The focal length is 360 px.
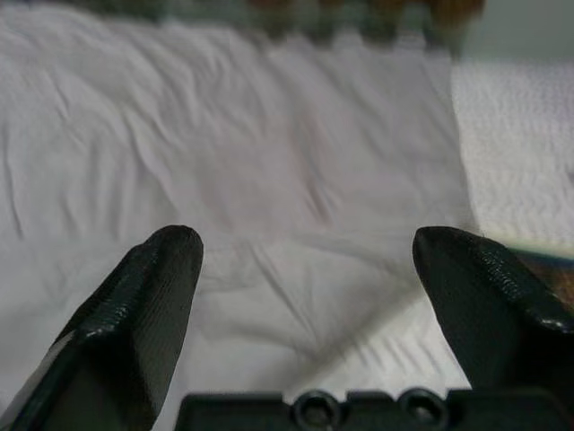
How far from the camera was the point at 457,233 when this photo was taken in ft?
0.290

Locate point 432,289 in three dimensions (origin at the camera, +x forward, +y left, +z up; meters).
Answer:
(0.097, -0.039, -0.020)

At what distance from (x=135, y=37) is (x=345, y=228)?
81.0cm

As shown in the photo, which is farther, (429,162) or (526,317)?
(429,162)

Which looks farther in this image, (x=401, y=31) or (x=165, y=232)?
(x=401, y=31)

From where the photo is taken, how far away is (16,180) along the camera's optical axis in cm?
49.8

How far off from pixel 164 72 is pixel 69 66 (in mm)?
209

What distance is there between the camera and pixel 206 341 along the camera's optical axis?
11.37 inches

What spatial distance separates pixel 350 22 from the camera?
90.2cm

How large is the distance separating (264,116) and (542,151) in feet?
1.515

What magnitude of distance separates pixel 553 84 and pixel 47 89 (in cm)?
103.5

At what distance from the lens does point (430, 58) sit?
82.1 cm

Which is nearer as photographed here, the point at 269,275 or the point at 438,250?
the point at 438,250

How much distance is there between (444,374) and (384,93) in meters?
0.534

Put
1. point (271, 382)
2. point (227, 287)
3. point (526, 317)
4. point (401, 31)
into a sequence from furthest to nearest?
1. point (401, 31)
2. point (227, 287)
3. point (271, 382)
4. point (526, 317)

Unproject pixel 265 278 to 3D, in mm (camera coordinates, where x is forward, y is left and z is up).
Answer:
(324, 21, -59)

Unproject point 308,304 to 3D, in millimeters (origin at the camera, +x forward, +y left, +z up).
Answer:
(305, -17, -77)

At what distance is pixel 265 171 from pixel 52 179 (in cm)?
29.5

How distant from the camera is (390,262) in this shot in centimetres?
34.7

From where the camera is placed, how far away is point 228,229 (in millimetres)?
425

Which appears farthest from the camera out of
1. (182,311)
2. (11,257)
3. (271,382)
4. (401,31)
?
(401,31)

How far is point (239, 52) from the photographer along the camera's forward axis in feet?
2.793

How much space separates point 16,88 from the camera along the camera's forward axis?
69.8cm
